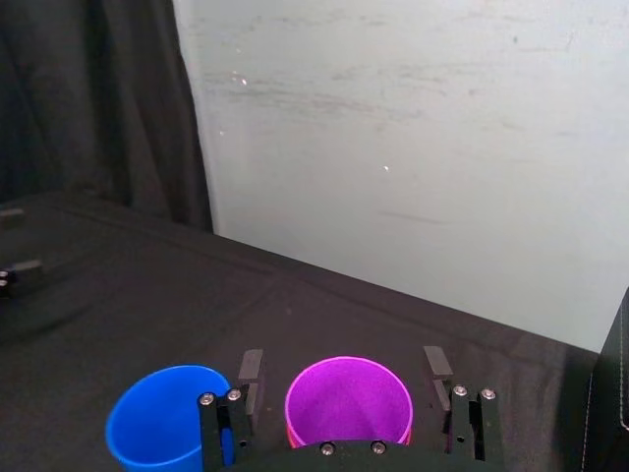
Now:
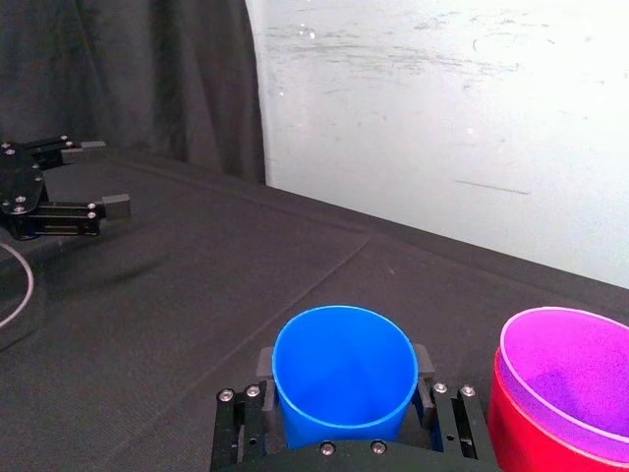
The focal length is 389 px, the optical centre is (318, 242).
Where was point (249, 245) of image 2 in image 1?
[167, 291]
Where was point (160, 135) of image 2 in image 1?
[103, 176]
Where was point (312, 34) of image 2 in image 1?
[243, 81]
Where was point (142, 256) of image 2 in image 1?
[67, 306]
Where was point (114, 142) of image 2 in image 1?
[57, 184]
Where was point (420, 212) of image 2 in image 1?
[351, 241]
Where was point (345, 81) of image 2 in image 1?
[276, 123]
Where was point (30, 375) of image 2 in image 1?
out of view
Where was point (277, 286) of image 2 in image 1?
[184, 331]
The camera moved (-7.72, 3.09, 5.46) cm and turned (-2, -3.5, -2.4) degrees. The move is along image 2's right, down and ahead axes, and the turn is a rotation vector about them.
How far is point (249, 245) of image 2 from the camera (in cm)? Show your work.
In image 1: (167, 291)
Lens distortion: small
Without the rotation = (167, 291) rotated by (2, 3.5, 2.4) degrees = (193, 271)
Disparity in x = 193 - 249 = -56 px
Pixels from centre = 193 - 318 = -125 px
Depth = (focal length × move right - pixels from centre × move ahead) / disparity = (389 × (-7.72) - (-125) × 5.46) / (-56) = (-3003.08 - (-682.5)) / (-56) = -2320.58 / (-56) = 41.4 cm
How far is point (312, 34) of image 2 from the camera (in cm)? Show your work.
In image 1: (243, 81)
Lens distortion: small
Without the rotation = (243, 81) rotated by (2, 3.5, 2.4) degrees = (274, 64)
Disparity in x = 274 - 312 = -38 px
Pixels from centre = 274 - 318 = -44 px
Depth = (focal length × move right - pixels from centre × move ahead) / disparity = (389 × (-7.72) - (-44) × 5.46) / (-38) = (-3003.08 - (-240.24)) / (-38) = -2762.84 / (-38) = 72.7 cm
